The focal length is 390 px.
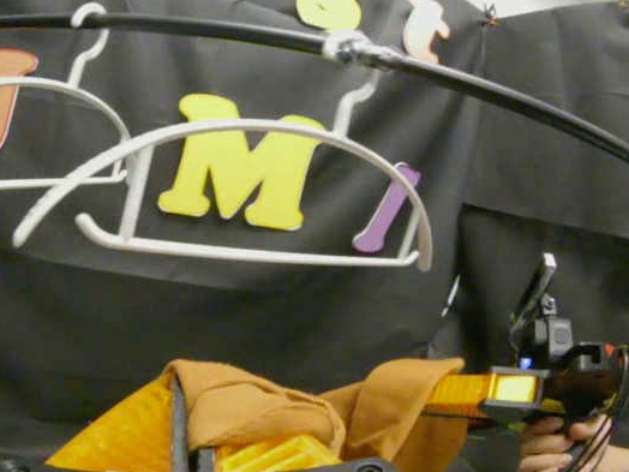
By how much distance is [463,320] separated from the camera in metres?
0.991

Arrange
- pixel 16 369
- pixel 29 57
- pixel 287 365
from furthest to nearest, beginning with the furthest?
pixel 287 365 > pixel 16 369 > pixel 29 57

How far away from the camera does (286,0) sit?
725 millimetres

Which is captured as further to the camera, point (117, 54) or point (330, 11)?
point (330, 11)

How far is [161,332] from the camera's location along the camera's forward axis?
75.9cm

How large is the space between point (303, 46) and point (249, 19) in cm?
61.0

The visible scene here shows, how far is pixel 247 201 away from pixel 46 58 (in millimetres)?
543

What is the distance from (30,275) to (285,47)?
0.687 meters

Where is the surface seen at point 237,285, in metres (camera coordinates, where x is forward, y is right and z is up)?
(0.806, -0.162, -0.121)

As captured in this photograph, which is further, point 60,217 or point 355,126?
point 355,126

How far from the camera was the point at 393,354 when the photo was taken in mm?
969

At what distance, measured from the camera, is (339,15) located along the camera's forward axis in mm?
782

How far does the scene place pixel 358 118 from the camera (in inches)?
32.36

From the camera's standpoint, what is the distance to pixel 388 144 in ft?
2.777

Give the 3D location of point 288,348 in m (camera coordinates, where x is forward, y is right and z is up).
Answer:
(0.907, -0.050, -0.312)

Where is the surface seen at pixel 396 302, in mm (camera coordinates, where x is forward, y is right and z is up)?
(932, 211, -184)

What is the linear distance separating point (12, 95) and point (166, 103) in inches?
12.26

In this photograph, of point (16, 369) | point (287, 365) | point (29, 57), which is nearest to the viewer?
point (29, 57)

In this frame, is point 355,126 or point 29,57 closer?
point 29,57

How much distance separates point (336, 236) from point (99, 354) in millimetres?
622

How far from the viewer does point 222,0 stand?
2.180 feet

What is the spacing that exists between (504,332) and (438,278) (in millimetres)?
283

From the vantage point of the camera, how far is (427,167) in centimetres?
92.3
